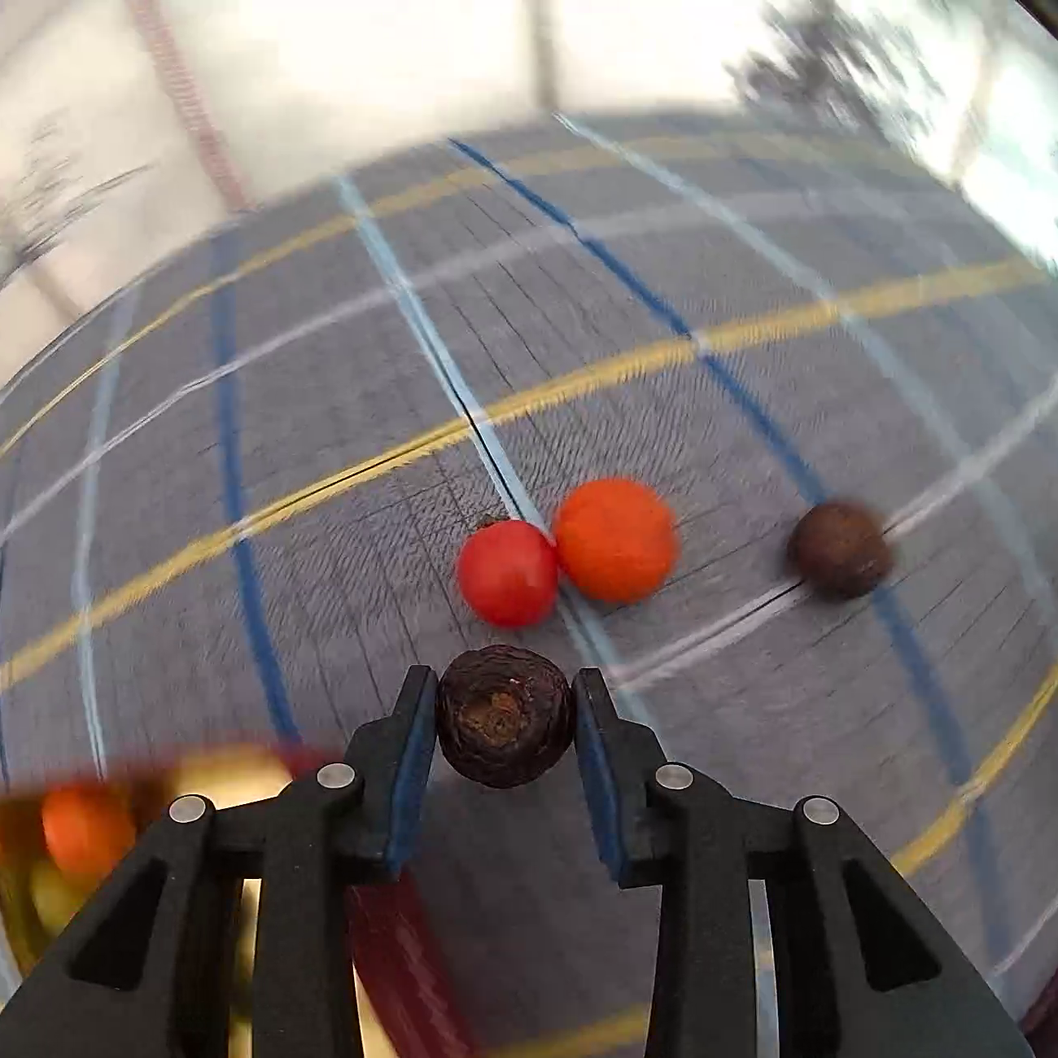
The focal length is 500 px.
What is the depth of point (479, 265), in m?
0.22
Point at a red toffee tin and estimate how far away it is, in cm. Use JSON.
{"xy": [386, 952], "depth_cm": 11.1}
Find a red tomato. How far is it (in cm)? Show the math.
Location: (507, 573)
Opposite edges: (507, 519), (507, 628)
Span in the image = 628 - 519 = 109 px
Real span ≈ 2.9 cm
Distance from the camera = focal length * real span / span in the image = 500 * 2.9 / 109 = 13.3 cm
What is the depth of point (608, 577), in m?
0.13
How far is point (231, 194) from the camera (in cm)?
50.5
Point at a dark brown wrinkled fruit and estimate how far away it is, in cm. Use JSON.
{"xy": [504, 716], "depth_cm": 10.6}
